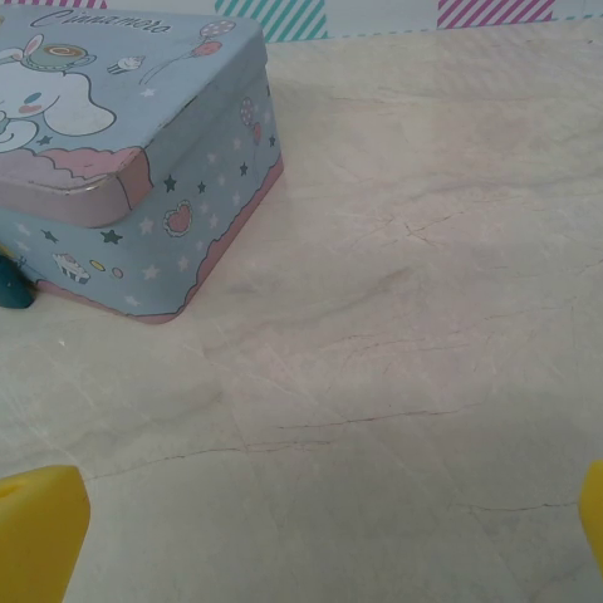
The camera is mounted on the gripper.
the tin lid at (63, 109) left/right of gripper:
Left
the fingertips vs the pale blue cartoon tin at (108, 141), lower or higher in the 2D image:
Lower
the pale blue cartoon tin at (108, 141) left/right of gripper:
Left
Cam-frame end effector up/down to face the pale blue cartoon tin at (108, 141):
Up
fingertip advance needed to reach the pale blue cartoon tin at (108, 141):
4.3 in
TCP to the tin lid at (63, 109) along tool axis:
5.2 in
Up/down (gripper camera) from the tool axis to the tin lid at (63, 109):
Up
